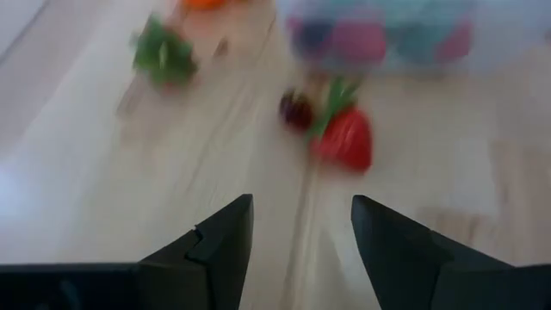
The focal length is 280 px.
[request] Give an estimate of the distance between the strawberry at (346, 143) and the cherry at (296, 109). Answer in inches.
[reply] 1.4
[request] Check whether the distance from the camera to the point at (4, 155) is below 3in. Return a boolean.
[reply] false
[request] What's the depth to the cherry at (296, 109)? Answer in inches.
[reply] 6.0
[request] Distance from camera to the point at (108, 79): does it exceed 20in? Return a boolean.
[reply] false
